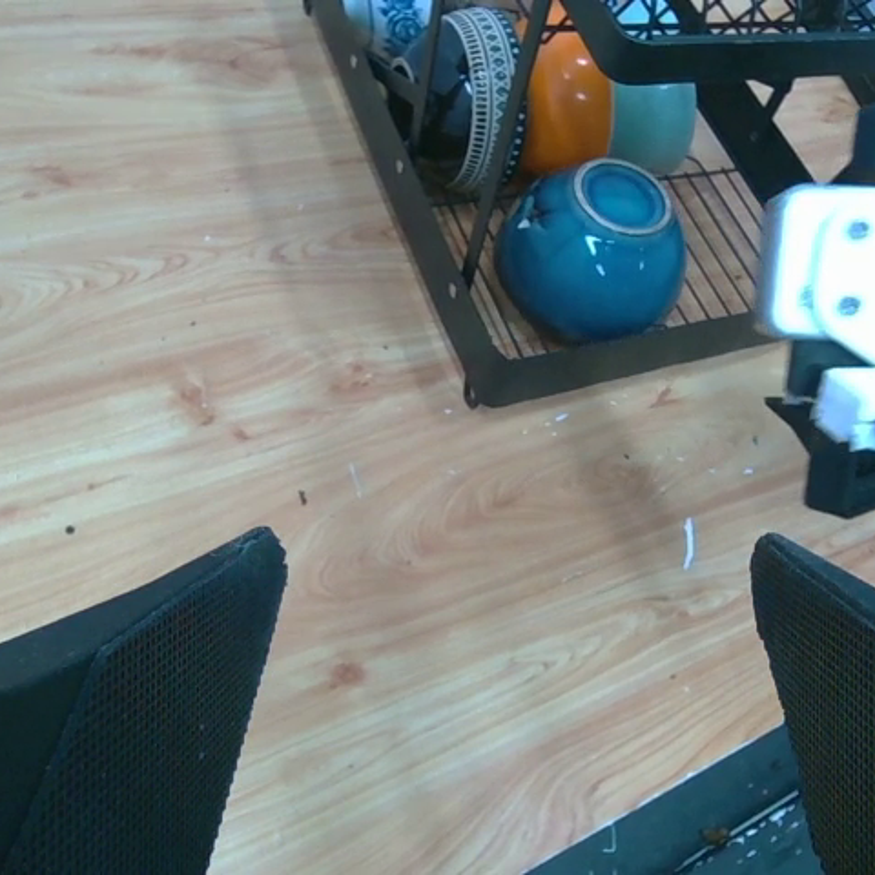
How far is the fingertip position from the orange-patterned bowl at (571, 86)? Answer in inches.
Answer: 16.0 inches
In the photo, does the teal bowl at (587, 245) appear to the left of the hand? Answer yes or no.
Answer: no
After a 20 inches push forward along its pointing axis, is the end effector still shy of the teal bowl at (587, 245)? Answer yes or no.
Answer: no
